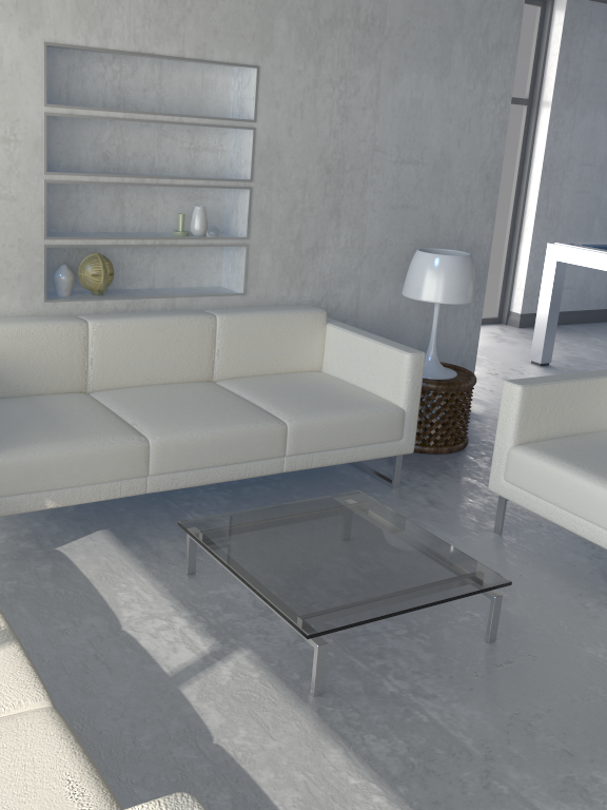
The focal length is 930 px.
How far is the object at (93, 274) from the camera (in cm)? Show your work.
Edges: (107, 257), (85, 288)
True size ~ 16.0 cm
Size in pixels = sqrt((107 - 85)**2 + (288 - 257)**2) = 38 px
Depth = focal length * true size / size in pixels = 930 * 16.0 / 38 = 391.6 cm
